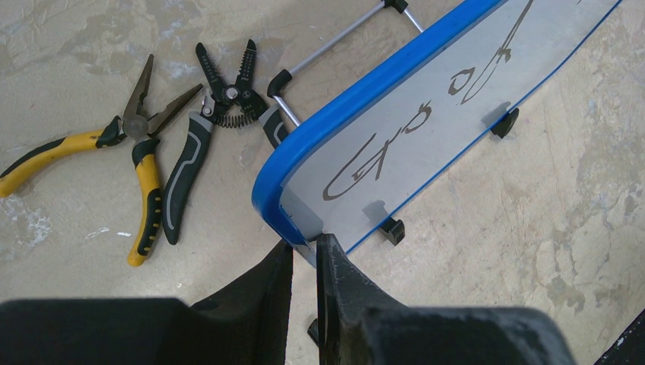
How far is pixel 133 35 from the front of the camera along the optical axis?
26.1cm

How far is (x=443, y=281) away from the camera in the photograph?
301 millimetres

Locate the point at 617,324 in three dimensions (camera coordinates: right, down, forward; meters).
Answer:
(0.300, 0.144, 0.336)

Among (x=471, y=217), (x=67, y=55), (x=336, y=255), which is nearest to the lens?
(x=336, y=255)

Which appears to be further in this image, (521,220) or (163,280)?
(521,220)

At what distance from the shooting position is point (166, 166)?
0.854 ft

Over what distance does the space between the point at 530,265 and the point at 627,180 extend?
15.1 centimetres

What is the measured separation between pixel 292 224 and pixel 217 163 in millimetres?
175

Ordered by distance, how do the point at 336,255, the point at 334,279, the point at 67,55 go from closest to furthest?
the point at 334,279
the point at 336,255
the point at 67,55

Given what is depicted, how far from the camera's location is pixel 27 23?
24.8 centimetres

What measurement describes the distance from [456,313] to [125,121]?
0.280m

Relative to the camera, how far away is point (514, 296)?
12.37 inches

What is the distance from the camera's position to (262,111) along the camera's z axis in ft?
0.895

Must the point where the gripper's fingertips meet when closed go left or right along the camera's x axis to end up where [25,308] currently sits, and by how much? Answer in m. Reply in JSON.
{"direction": "left", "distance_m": 0.023}

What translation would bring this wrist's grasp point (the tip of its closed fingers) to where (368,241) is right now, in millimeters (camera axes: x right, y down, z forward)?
(44, 25, 141)

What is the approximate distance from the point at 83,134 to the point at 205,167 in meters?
0.090

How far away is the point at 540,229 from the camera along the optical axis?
0.324 metres

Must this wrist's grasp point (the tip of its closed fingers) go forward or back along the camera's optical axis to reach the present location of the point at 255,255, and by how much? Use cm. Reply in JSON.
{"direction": "forward", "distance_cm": 12.2}

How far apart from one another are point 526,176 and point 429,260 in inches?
5.25

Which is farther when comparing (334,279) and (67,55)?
(67,55)

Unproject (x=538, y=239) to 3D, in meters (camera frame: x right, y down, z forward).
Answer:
(0.210, 0.054, 0.323)

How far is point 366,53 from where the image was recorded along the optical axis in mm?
298

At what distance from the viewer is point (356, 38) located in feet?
0.976

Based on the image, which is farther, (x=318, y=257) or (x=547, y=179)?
(x=547, y=179)

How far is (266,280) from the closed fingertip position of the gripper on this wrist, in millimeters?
56

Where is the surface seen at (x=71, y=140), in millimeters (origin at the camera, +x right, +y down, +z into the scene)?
(-190, -33, 239)

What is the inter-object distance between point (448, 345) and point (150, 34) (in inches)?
12.28
